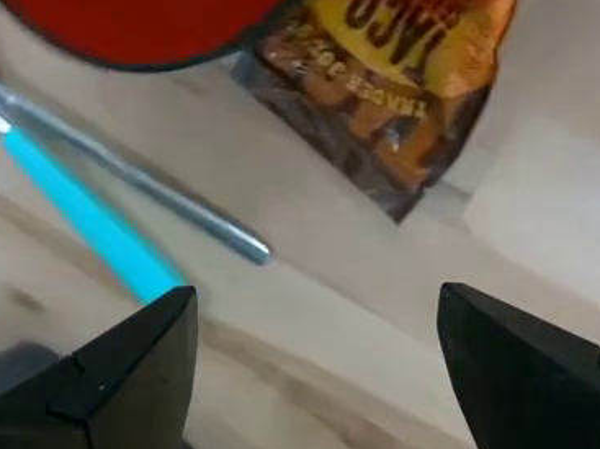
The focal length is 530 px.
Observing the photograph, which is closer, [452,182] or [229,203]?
[452,182]

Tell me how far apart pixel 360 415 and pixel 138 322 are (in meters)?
0.15

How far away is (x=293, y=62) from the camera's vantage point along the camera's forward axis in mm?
180

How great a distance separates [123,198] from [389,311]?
0.12m

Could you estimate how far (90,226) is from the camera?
21.5 cm

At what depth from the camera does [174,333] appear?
86 mm

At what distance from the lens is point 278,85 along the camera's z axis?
184 mm

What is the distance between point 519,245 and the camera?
17.8 cm

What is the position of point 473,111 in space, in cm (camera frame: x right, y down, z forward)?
(5.0, -3.3, 15.5)

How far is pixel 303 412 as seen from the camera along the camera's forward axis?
226mm

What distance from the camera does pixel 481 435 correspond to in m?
0.09

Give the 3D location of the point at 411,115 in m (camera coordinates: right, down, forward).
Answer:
(0.034, -0.034, 0.166)

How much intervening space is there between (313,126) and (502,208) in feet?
0.23

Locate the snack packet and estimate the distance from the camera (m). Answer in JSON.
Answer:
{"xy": [407, 54], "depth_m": 0.160}

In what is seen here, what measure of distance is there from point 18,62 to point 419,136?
6.55 inches

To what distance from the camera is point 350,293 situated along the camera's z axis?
0.20 m

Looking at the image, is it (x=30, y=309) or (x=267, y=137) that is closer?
(x=267, y=137)
